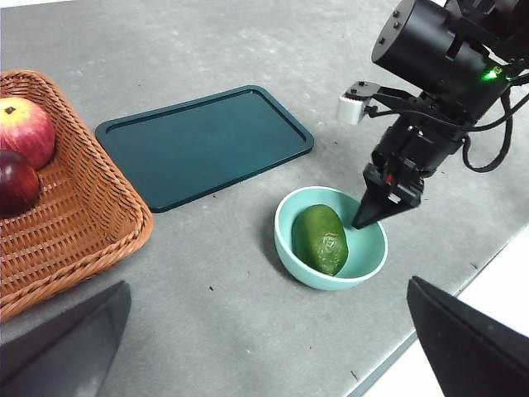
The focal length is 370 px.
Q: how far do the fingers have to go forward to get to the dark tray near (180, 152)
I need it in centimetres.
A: 37.9 centimetres forward.
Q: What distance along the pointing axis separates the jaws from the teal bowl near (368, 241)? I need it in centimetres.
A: 26.4 centimetres ahead.
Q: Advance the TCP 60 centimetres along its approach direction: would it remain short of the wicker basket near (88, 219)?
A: No
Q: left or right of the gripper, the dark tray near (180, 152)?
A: Looks like left.
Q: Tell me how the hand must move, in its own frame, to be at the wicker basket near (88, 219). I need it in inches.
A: You'd move 7.6 inches left, 3.5 inches down and 10.2 inches forward.
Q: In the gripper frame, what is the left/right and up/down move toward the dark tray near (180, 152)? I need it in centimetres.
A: In the gripper's frame, pointing the fingers straight at the dark tray near (180, 152) calls for a shift of 12.0 centimetres left and 4.5 centimetres down.
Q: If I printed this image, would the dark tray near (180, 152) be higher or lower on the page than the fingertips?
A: The dark tray near (180, 152) is higher in the image.
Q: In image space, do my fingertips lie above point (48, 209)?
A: No.
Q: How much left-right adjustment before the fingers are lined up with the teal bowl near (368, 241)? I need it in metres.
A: Approximately 0.106 metres right.
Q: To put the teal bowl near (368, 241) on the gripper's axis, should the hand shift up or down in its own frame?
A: To aim directly at the teal bowl near (368, 241), the end effector must shift, in its own frame, down.
